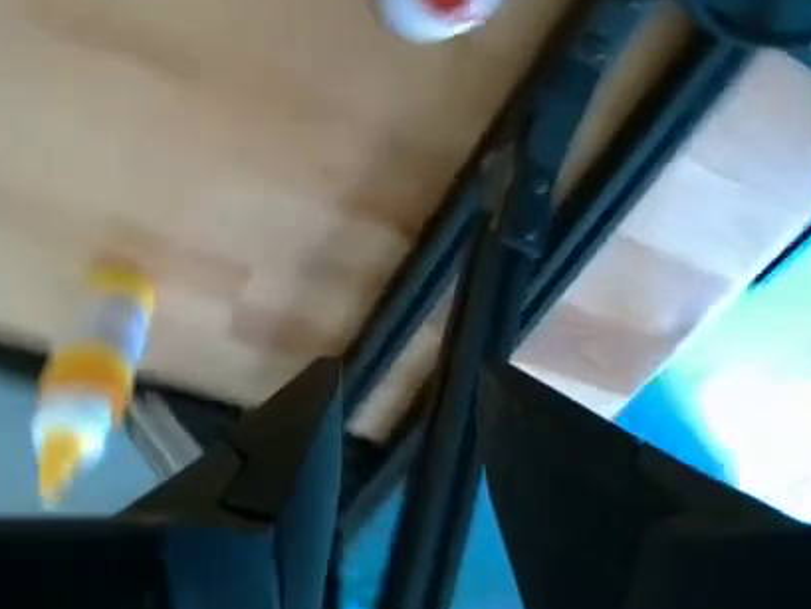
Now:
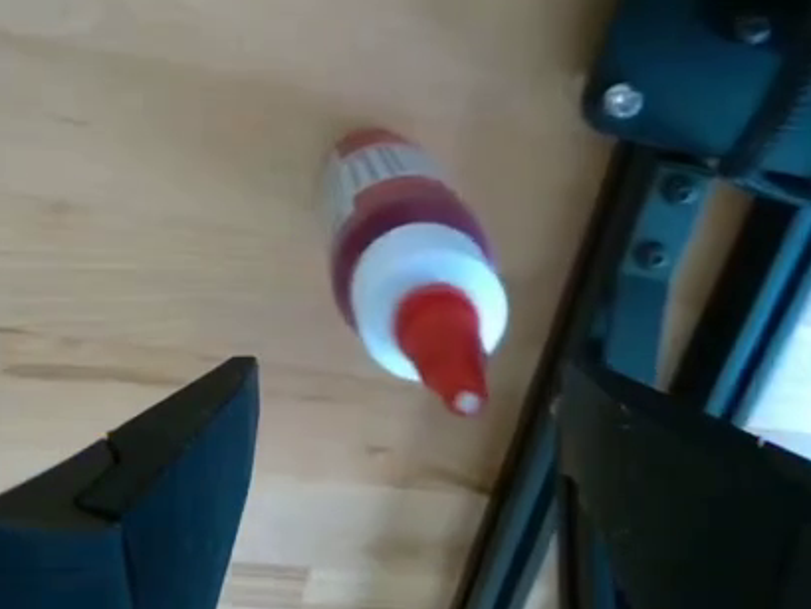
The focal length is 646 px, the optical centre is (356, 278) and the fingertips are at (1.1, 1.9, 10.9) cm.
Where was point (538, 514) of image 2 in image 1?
[447, 256]
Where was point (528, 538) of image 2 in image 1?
[430, 282]
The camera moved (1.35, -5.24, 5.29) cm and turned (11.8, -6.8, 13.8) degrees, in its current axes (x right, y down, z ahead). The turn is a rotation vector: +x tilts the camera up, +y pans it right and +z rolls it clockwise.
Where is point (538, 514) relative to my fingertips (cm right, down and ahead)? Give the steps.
Same point in image 1: (447, 256)
Lens distortion: small
Without the rotation = (447, 256) rotated by (-11.8, 6.8, -13.8) degrees = (536, 359)
Parallax in y = 359 - 514 = -155 px
Pixels from centre = 359 - 278 = 81 px
Depth = (focal length · move down - pixels from centre · move ahead) / parallax = (646 · (-5.24) - 81 · 5.29) / (-155) = (-3385.04 - 428.49) / (-155) = -3813.53 / (-155) = 24.6 cm
Right of the camera = (x - centre x) · depth / focal length = (538 - 356) · 24.6 / 646 = 6.9 cm
Down from the camera = (y - centre y) · depth / focal length = (514 - 278) · 24.6 / 646 = 9.0 cm
From the fingertips = (right, down, depth) - fingertips = (6.9, 9.0, 24.6) - (1.1, 1.9, 10.9) = (5.8, 7.1, 13.7) cm
Between the fingers? no
